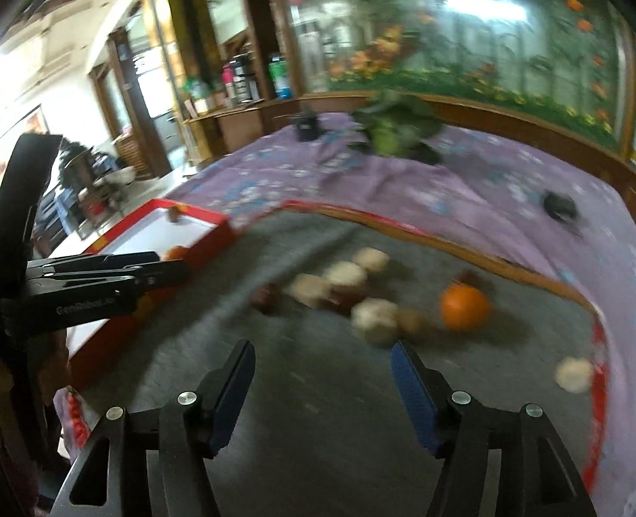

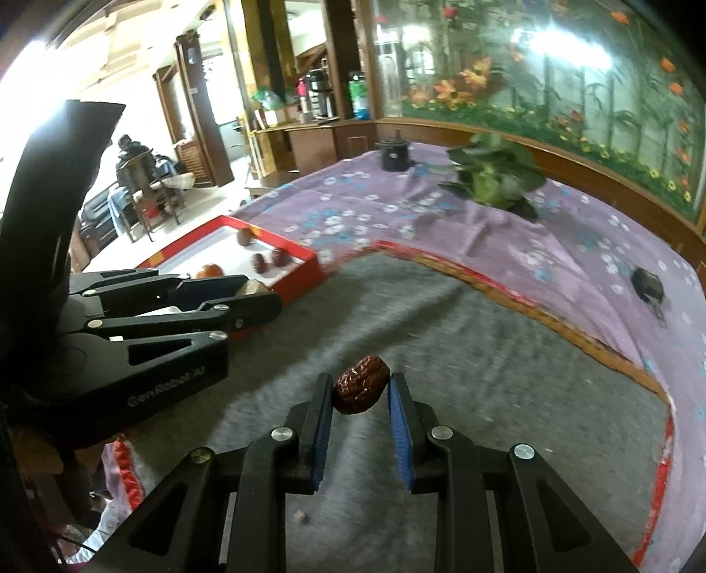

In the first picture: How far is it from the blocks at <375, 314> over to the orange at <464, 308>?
Just about 6.1 cm.

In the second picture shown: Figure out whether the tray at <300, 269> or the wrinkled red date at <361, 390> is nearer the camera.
The wrinkled red date, it seems.

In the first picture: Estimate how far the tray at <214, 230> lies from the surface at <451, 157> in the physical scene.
Estimated: 39.5 cm.

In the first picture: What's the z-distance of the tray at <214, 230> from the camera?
Maybe 26.9 cm.

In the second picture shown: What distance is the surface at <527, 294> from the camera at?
Maybe 22.2 cm.

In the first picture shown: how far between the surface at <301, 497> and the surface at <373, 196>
They're about 31.3 cm apart.

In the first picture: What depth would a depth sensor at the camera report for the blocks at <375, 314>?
Looks like 16.5 cm.

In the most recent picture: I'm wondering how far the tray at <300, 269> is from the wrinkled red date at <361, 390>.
I'd say 16.3 cm.

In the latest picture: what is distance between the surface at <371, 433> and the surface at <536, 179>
Just about 38.3 cm.

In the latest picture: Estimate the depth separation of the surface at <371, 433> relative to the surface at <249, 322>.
by 2.5 cm

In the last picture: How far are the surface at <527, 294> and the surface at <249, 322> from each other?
Estimated: 23.8 cm.

